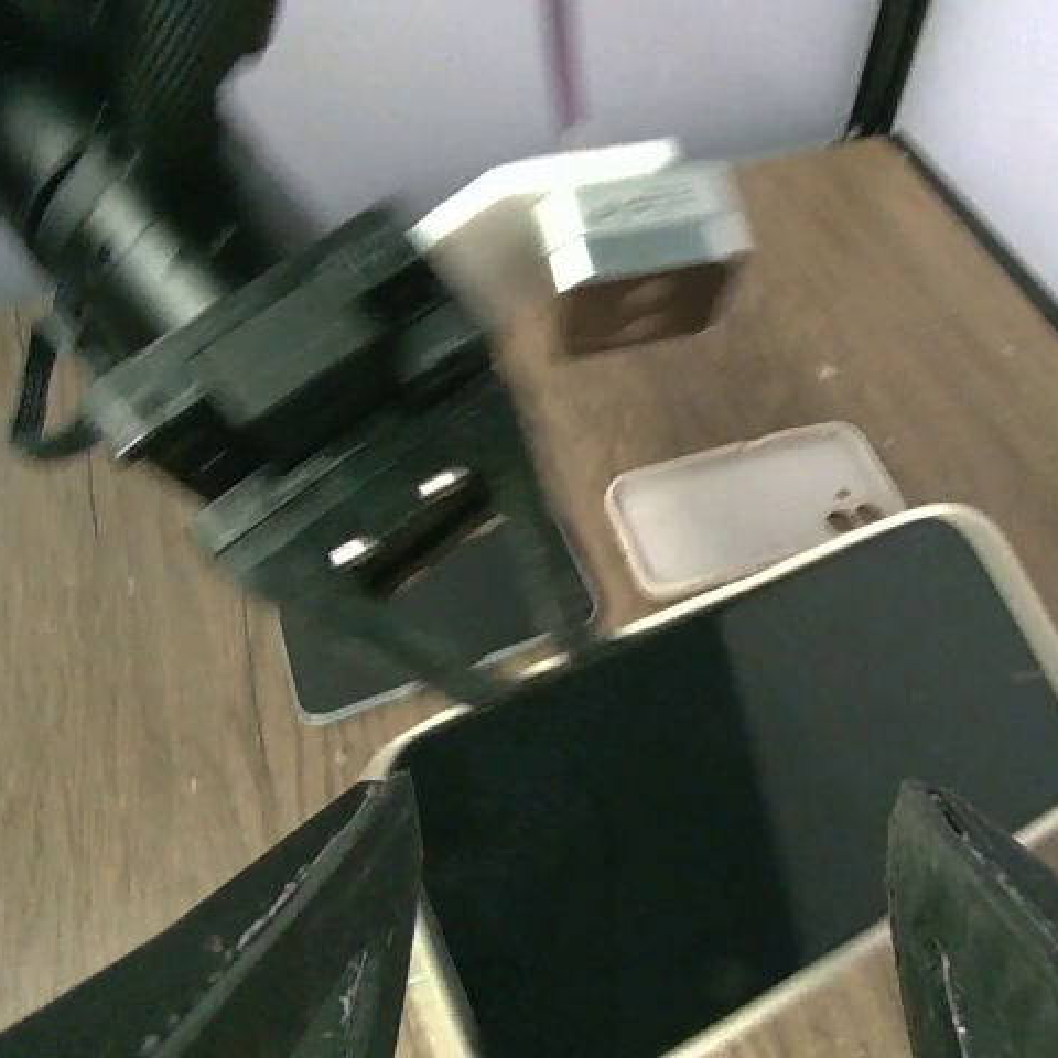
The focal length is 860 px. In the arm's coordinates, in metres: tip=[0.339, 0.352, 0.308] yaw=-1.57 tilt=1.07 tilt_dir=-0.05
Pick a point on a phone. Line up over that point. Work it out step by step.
Phone: pixel (653, 832)
Where the gripper would land: (631, 959)
Offset right in the picture ≈ 0.004 m
Offset up in the picture ≈ 0.022 m
Picture right, in the arm's axes = (cos(yaw), sin(yaw)) = (cos(-1.57), sin(-1.57)) = (0.001, -1.000)
Picture up, in the arm's axes = (-sin(yaw), cos(yaw)) = (1.000, 0.001)
Move = offset right · picture right + offset up · picture up = 0.004 · (0.001, -1.000) + 0.022 · (1.000, 0.001) = (0.022, -0.004) m
Target = tip + move = (0.339, 0.352) + (0.022, -0.004) = (0.361, 0.348) m
Length of the move = √(0.022² + (-0.004)²) = 0.022 m
Lined up already (within 0.02 m)? 0.022 ≥ 0.02, so no
